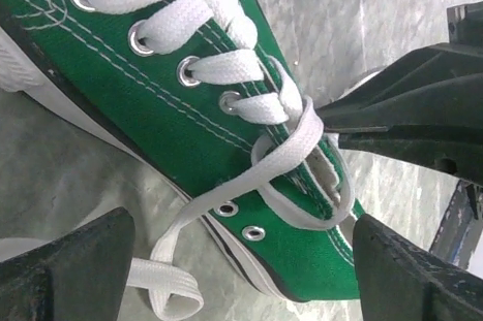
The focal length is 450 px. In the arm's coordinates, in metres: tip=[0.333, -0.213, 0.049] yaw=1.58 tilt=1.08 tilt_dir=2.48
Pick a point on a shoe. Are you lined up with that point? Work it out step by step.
Shoe: at (98, 9)
Spot straight below the gripper: (217, 214)
Gap right in the image ≈ -0.050 m
Gap up in the image ≈ 0.059 m
Image right, in the arm's axes = (cos(yaw), sin(yaw)) = (cos(1.58), sin(1.58)) = (-0.009, 1.000)
Image up, in the arm's axes = (-sin(yaw), cos(yaw)) = (-1.000, -0.009)
Move = gap right × image right + gap up × image up = -0.050 × (-0.009, 1.000) + 0.059 × (-1.000, -0.009) = (-0.059, -0.051) m
New position = tip + move = (0.333, -0.213) + (-0.059, -0.051) = (0.274, -0.264) m
Distance to move = √((-0.059)² + (-0.051)²) = 0.078 m
Lined up (within 0.02 m)? 0.078 ≥ 0.02, so no
